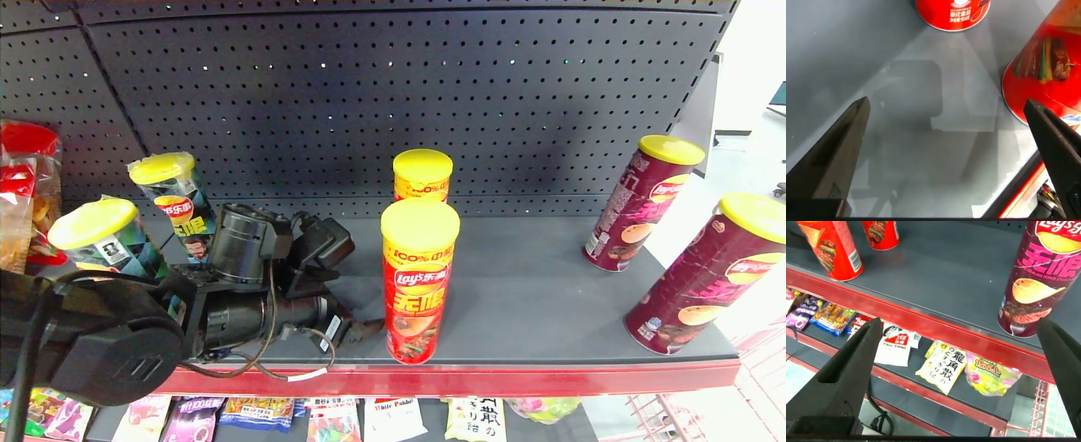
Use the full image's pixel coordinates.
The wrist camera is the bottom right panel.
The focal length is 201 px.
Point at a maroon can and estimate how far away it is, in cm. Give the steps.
Position in the image: (1054, 275)
Opposite edges: (1019, 246), (1072, 284)
Size in the image = sqrt((1072 - 1019)^2 + (284 - 246)^2) = 65 px
Real size: about 6.4 cm
Distance from the camera = focal length * real size / size in the image = 201 * 6.4 / 65 = 19.8 cm
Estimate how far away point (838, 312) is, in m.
0.824
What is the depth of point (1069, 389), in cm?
9.1
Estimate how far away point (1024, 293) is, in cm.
22.5
